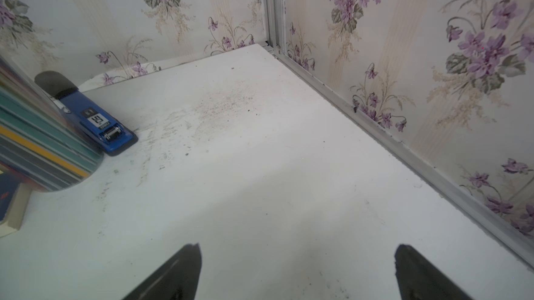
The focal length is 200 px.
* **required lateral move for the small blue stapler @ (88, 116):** left
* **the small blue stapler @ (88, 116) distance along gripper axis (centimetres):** 17.7
